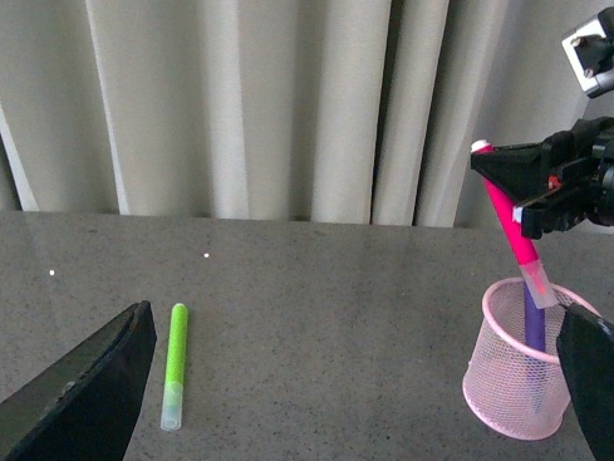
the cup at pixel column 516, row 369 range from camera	364mm
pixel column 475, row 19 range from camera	519mm
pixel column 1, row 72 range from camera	535mm
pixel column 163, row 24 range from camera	546mm
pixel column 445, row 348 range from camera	481mm
